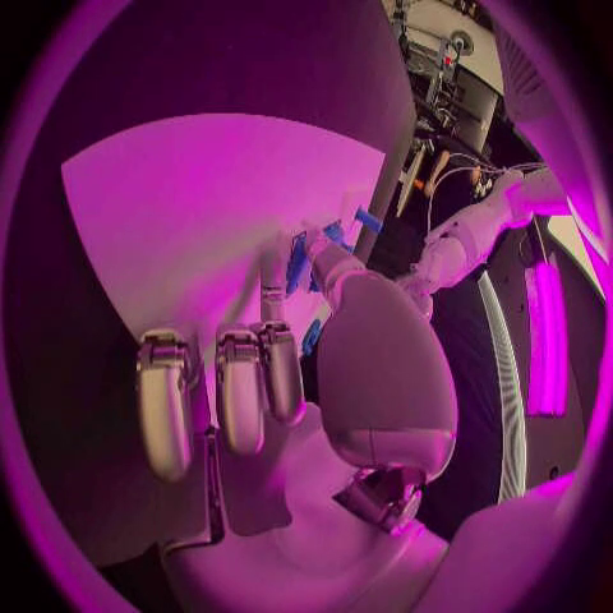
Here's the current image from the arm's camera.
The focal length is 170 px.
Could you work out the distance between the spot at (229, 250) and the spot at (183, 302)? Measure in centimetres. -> 3.7
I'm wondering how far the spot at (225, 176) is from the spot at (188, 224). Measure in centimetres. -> 2.7
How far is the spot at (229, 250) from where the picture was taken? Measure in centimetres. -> 9.9
